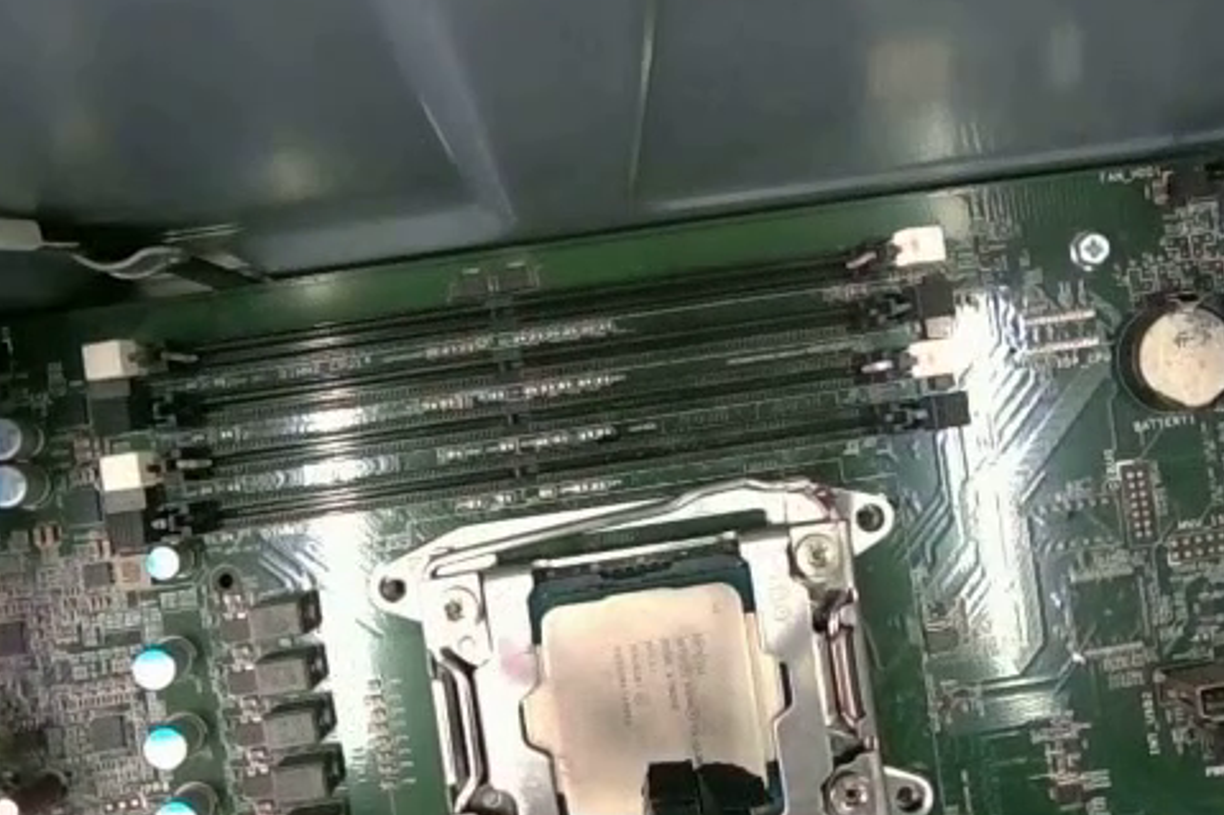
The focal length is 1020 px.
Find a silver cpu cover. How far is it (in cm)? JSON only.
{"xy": [604, 639], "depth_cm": 19.1}
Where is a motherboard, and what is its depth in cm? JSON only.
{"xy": [200, 573], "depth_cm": 19.6}
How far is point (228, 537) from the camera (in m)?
0.196
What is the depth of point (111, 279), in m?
0.185
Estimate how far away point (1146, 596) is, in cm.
20.2
